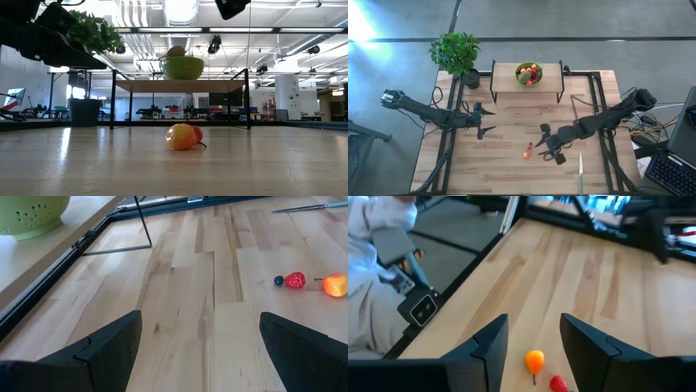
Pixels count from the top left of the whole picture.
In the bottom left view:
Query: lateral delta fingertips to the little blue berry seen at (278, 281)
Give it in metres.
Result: 0.131 metres right
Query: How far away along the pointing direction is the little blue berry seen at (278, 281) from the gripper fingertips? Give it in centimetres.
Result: 18.8 centimetres
